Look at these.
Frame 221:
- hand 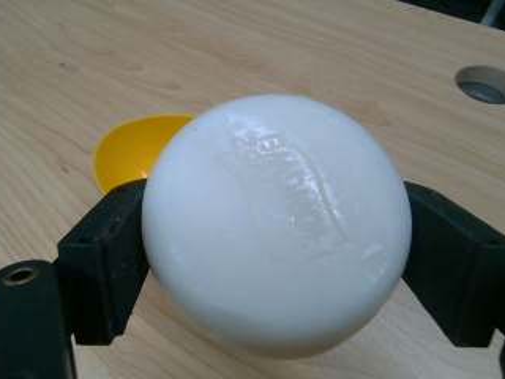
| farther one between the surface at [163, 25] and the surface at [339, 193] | the surface at [163, 25] |
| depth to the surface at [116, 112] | 11 in |
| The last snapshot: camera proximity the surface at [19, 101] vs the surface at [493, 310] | the surface at [493, 310] |
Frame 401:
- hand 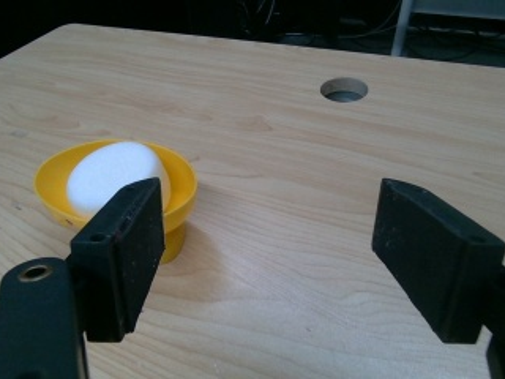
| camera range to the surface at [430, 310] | 3 in |
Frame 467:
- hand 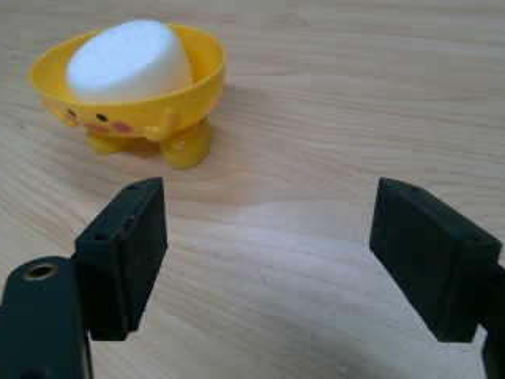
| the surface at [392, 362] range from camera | 5 in |
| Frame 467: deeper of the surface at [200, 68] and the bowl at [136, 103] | the surface at [200, 68] |
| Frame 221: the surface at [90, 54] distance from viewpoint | 13 in |
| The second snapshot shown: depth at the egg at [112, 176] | 9 in |
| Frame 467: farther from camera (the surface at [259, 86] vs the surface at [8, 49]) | the surface at [8, 49] |
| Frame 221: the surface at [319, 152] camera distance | 3 in |
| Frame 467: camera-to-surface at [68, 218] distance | 8 in |
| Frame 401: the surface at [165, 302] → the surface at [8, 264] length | 5 in |
